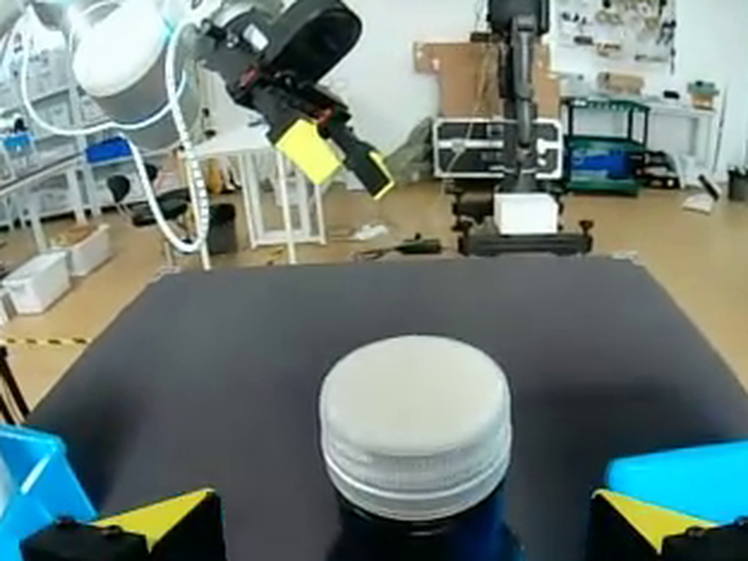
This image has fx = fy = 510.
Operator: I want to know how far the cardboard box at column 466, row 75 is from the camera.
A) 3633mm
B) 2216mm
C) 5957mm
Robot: A
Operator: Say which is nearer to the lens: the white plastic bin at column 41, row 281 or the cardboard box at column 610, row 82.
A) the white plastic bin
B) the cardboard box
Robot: A
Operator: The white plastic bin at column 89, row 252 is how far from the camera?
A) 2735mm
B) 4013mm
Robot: A
